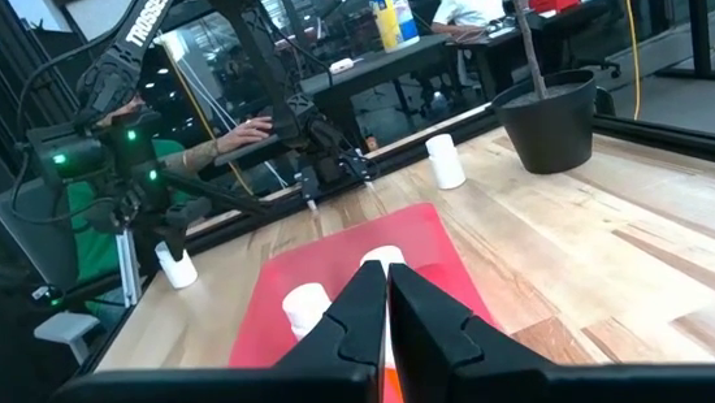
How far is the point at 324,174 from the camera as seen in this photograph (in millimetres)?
771

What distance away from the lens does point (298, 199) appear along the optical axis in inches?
31.76

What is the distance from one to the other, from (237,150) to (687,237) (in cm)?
123.4

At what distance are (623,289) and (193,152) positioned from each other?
53.66 inches

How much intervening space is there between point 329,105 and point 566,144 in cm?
94.4

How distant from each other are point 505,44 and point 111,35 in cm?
272.7

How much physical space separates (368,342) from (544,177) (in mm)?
527

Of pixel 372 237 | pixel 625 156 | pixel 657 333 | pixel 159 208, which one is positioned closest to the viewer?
pixel 657 333

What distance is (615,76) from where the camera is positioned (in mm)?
3460

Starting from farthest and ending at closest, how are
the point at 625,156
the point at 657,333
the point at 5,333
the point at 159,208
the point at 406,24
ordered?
the point at 5,333, the point at 406,24, the point at 159,208, the point at 625,156, the point at 657,333

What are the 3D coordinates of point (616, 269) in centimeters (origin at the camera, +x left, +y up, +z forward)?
(-20.9, -5.5, 33.8)

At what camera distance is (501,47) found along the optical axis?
9.169 ft

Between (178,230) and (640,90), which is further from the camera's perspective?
(640,90)

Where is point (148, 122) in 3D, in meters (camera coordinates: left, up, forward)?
(0.278, 0.105, 0.554)

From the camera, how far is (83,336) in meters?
1.344

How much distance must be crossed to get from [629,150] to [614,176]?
71 millimetres

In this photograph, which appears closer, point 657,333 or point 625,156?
point 657,333

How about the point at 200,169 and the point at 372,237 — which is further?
the point at 200,169

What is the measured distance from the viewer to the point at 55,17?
11.934 feet

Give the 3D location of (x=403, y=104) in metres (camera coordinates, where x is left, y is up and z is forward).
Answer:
(-0.395, 0.832, 3.632)

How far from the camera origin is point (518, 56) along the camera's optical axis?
9.354 feet

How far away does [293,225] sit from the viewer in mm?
740

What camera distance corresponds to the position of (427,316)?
0.243ft
